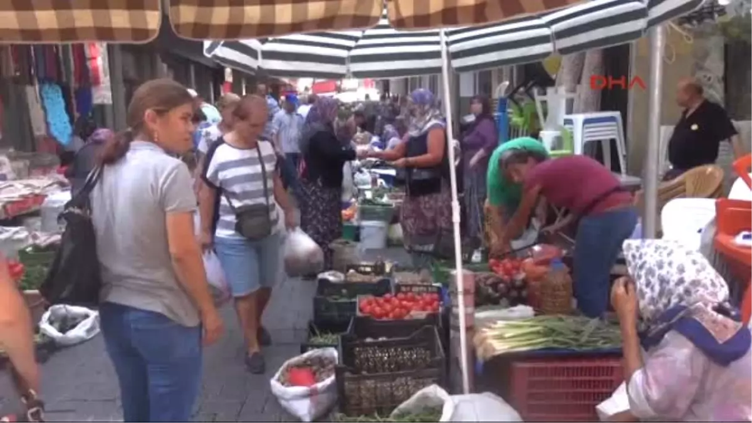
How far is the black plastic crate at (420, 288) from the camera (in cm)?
585.2
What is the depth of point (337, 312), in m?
5.887
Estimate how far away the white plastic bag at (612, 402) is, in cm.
326.8
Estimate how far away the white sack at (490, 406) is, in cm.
205.9
